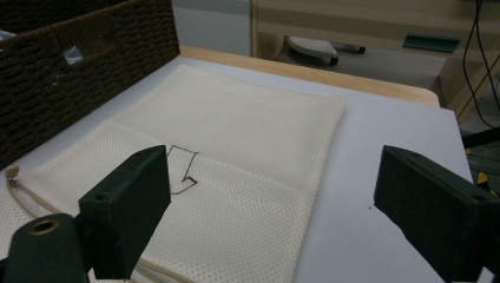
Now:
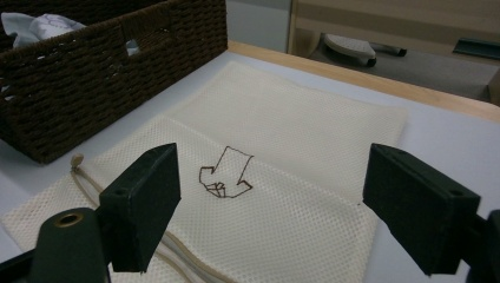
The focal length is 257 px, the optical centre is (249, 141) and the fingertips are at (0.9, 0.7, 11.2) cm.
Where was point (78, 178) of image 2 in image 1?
[14, 191]
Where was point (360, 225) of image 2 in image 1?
[296, 207]
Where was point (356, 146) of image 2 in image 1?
[299, 135]
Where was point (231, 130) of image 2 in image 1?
[178, 130]
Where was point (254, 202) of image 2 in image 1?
[197, 196]
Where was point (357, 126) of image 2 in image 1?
[300, 117]
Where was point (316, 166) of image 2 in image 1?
[259, 157]
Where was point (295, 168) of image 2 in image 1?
[239, 160]
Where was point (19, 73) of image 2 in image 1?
out of view
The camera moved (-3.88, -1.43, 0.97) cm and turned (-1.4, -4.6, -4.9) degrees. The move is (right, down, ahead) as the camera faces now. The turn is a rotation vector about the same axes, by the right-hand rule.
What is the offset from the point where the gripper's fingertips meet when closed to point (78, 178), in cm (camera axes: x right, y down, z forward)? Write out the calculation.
Match in image 1: (14, 191)
Lens distortion: small
Corrected for the turn = (14, 191) rotated by (1.4, 4.6, 4.9) degrees = (47, 163)
Disparity in x = 47 - 78 = -31 px
Pixels from centre = 47 - 249 = -202 px
Depth = (focal length * move right - pixels from centre * move ahead) / disparity = (257 * (-3.88) - (-202) * 0.97) / (-31) = (-997.16 - (-195.94)) / (-31) = -801.22 / (-31) = 25.8 cm
Right of the camera: about -17.3 cm
Down from the camera: about 3.8 cm
Offset = (right, down, depth) - fingertips = (-17.3, 3.8, 25.8) - (0.9, 0.7, 11.2) = (-18.2, 3.1, 14.6) cm
Between the fingers? no
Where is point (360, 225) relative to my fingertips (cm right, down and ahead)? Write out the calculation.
Match in image 1: (296, 207)
Lens distortion: small
Corrected for the turn = (296, 207) rotated by (1.4, 4.6, 4.9) degrees = (312, 206)
Disparity in x = 312 - 360 = -48 px
Pixels from centre = 312 - 249 = 63 px
Depth = (focal length * move right - pixels from centre * move ahead) / disparity = (257 * (-3.88) - 63 * 0.97) / (-48) = (-997.16 - 61.11) / (-48) = -1058.27 / (-48) = 22.0 cm
Right of the camera = (x - centre x) * depth / focal length = (360 - 249) * 22.0 / 257 = 9.5 cm
Down from the camera = (y - centre y) * depth / focal length = (225 - 141) * 22.0 / 257 = 7.2 cm
Offset = (right, down, depth) - fingertips = (9.5, 7.2, 22.0) - (0.9, 0.7, 11.2) = (8.6, 6.5, 10.8) cm
Between the fingers? no
